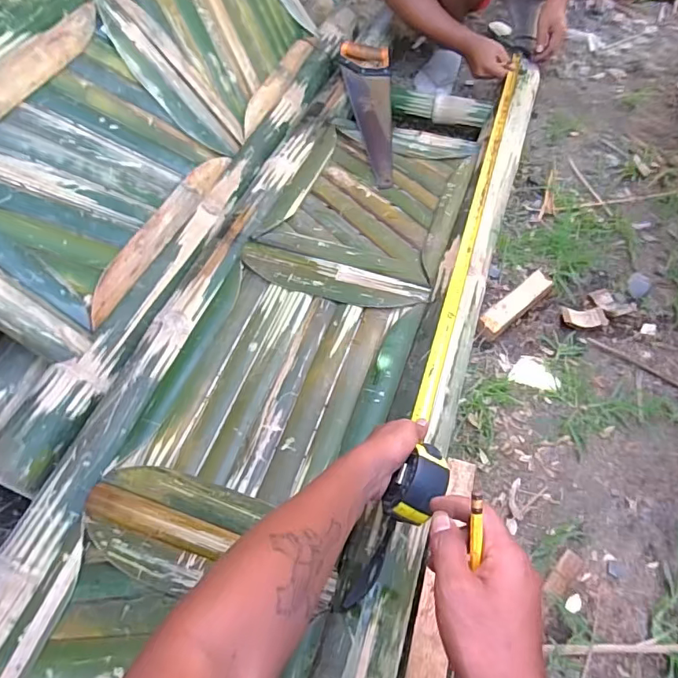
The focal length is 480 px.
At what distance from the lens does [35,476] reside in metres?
0.701

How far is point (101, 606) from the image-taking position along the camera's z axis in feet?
1.976

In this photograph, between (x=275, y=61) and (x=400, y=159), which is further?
(x=275, y=61)

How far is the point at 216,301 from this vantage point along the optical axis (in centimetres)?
83.8

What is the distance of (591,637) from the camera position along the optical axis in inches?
24.05

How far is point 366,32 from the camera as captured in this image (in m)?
1.347

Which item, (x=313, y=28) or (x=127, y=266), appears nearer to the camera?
(x=127, y=266)

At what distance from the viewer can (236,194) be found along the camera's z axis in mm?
1028

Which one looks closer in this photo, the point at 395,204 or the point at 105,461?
the point at 105,461

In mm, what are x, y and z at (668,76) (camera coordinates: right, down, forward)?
(975, -775, 1426)

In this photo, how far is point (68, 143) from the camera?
2.644 ft

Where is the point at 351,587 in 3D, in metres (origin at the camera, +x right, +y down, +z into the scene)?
(0.014, 0.292, 0.568)

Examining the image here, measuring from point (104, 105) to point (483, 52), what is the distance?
2.810 feet

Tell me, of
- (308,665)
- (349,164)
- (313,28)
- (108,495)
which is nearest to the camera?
(308,665)

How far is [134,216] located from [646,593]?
0.990 metres

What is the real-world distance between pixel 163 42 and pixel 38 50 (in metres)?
0.260

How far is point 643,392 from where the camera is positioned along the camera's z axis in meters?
0.817

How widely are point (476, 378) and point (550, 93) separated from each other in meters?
0.996

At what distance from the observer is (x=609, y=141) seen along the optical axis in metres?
1.222

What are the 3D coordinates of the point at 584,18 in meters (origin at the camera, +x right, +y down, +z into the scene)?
(0.833, -1.090, 1.642)

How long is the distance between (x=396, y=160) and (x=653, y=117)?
792 mm

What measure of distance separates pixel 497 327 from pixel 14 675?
83.3 centimetres

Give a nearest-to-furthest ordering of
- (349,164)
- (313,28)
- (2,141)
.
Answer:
1. (2,141)
2. (349,164)
3. (313,28)
